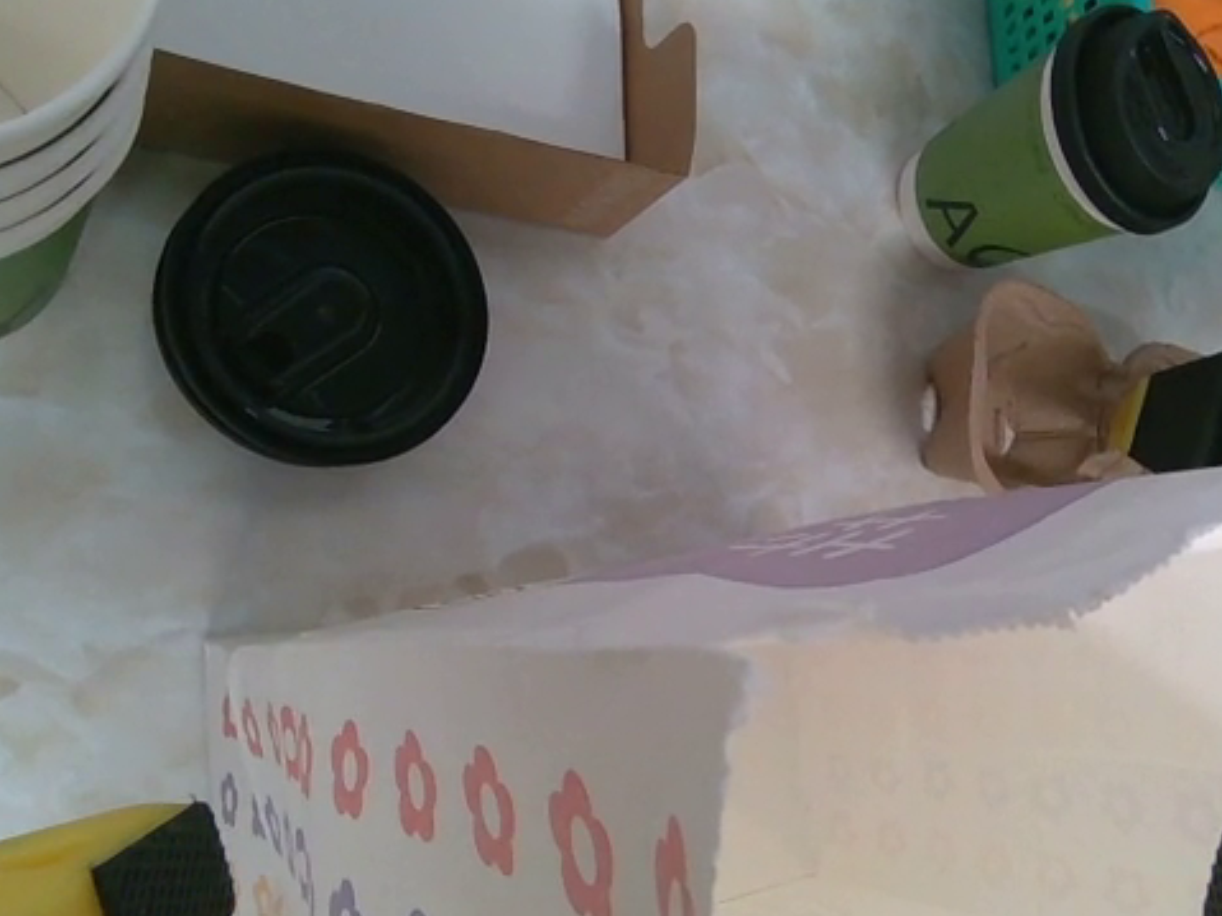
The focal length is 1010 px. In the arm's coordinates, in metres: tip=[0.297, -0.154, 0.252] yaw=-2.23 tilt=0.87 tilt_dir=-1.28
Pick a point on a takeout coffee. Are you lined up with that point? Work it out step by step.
Takeout coffee: at (1060, 139)
Where the gripper would land, going straight down: (245, 755)
Error right in the picture ≈ 0.239 m
Error up in the picture ≈ 0.223 m
Picture right, in the arm's axes = (cos(yaw), sin(yaw)) = (cos(-2.23), sin(-2.23)) = (-0.612, -0.790)
Picture up, in the arm's axes = (-sin(yaw), cos(yaw)) = (0.790, -0.612)
Move = error right · picture right + error up · picture up = 0.239 · (-0.612, -0.790) + 0.223 · (0.790, -0.612) = (0.030, -0.325) m
New position = tip + move = (0.297, -0.154) + (0.030, -0.325) = (0.327, -0.479) m
Length of the move = √(0.030² + (-0.325)²) = 0.326 m
Lined up (within 0.02 m)? 0.326 ≥ 0.02, so no
